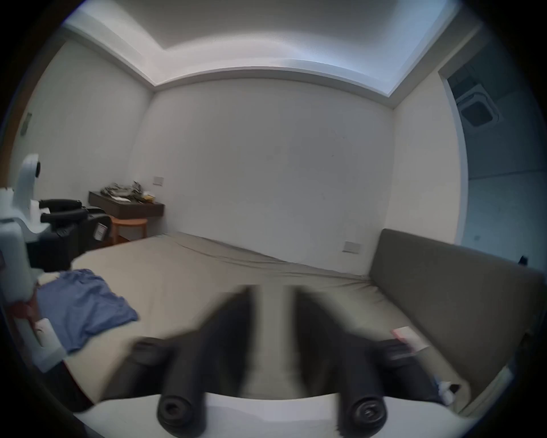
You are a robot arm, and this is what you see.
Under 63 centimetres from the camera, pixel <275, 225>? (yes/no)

no

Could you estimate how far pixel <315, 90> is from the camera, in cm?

132.3 centimetres or so.

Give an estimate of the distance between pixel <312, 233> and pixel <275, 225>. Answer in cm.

Close to 34.5 centimetres.

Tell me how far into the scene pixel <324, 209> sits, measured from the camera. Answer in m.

Approximately 1.405 metres.

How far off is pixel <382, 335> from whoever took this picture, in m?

Estimated at 0.540 metres.

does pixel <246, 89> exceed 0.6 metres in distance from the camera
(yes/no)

yes

